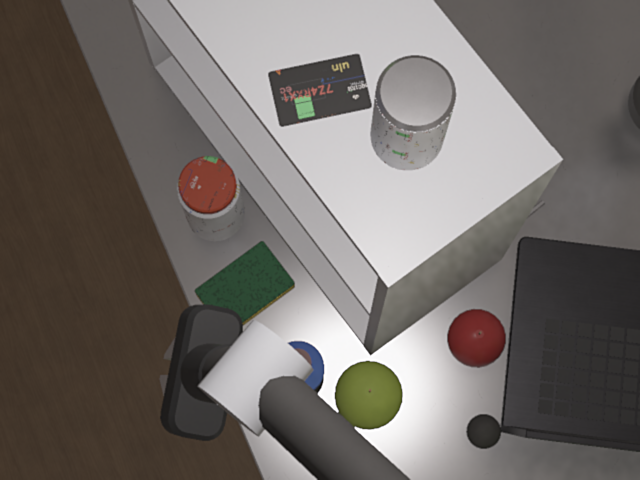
**Question:** Checking: how far is the ball at (483, 431) from the card at (319, 90) in metres? Roughly is fine.
**Answer:** ~0.5 m

**Question:** Checking: how far is the card at (319, 90) from my camera right now in metres? Roughly is fine.
**Answer:** ~1.2 m

**Question:** From pixel (487, 441), how far is the sponge at (248, 283) in metres? Roughly is fine.
**Answer:** ~0.3 m

**Question:** what depth is the ball at (483, 431) at
In metres, please. Roughly is fine.
**Answer:** ~1.6 m

**Question:** Estimate, in the real 3D scene, the distance from the jar at (211, 198) to pixel (359, 18). In metres, please. Roughly is fine.
**Answer:** ~0.3 m

**Question:** which is deeper pixel (359, 18) or the sponge at (248, 283)
**Answer:** the sponge at (248, 283)

